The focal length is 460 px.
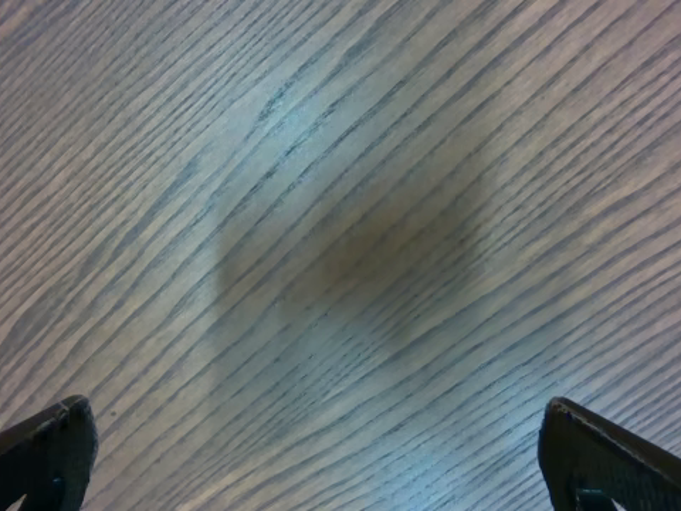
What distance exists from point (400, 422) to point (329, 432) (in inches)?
1.31

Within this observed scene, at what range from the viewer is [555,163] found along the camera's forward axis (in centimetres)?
19.6

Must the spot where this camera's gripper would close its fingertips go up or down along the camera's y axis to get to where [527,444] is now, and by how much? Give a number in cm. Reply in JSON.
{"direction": "down", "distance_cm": 5.2}

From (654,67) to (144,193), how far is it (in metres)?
0.218

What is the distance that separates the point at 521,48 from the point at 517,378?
0.460ft

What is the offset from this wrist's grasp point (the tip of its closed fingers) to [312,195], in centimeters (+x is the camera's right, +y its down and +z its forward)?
(-0.7, -6.0, 10.3)

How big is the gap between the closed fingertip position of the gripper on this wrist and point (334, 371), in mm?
117

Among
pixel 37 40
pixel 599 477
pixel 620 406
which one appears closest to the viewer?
pixel 599 477

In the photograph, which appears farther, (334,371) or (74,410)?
(334,371)

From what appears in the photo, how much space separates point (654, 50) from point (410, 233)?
0.120 m

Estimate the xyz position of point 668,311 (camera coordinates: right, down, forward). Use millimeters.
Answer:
(142, 24, 205)

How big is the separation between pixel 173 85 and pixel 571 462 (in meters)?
0.189

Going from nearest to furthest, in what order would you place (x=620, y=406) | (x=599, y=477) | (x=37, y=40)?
(x=599, y=477)
(x=37, y=40)
(x=620, y=406)

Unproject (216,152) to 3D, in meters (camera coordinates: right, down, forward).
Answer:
(-0.054, -0.044, 0.195)

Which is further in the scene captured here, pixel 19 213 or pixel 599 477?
pixel 19 213

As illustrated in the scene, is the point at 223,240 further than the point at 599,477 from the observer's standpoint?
Yes

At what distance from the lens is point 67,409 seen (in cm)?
8.3

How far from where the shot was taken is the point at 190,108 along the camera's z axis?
0.192 metres

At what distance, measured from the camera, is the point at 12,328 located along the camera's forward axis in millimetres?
207

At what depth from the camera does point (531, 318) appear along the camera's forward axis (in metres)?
0.206

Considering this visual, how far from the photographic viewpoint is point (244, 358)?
20.9 centimetres

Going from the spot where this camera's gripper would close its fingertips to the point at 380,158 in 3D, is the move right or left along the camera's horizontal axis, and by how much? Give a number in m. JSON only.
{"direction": "right", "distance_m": 0.022}

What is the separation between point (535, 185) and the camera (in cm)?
19.7

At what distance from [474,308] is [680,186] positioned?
0.320 feet

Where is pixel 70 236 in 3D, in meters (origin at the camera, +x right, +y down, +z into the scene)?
(-0.122, -0.009, 0.201)

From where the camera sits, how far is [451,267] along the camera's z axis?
7.97 inches

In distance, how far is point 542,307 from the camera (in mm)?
205
